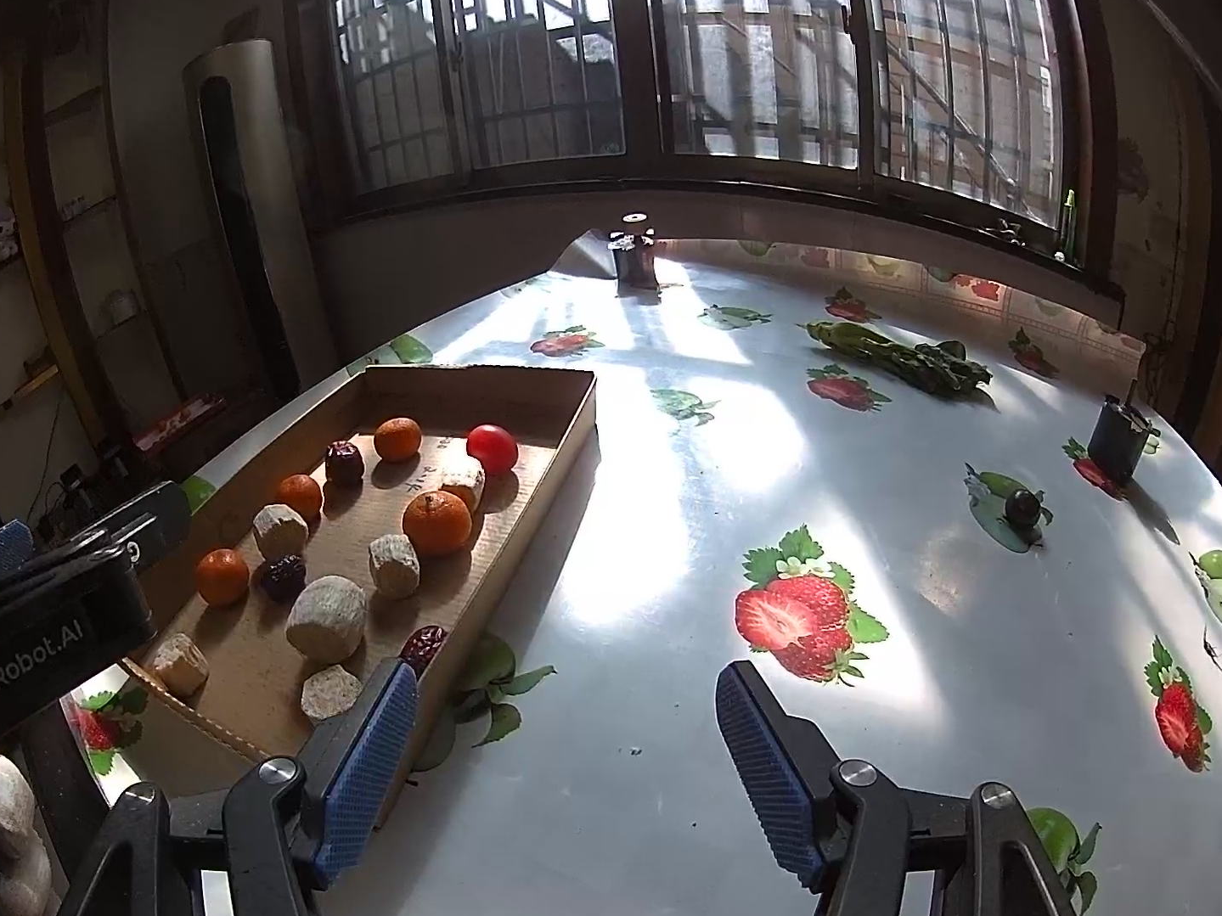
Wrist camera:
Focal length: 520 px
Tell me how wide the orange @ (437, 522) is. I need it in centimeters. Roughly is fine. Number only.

3

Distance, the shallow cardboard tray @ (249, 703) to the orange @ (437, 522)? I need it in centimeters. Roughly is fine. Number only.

13

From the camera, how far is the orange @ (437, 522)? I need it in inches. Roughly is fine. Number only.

10

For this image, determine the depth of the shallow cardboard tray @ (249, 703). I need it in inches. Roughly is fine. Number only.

8

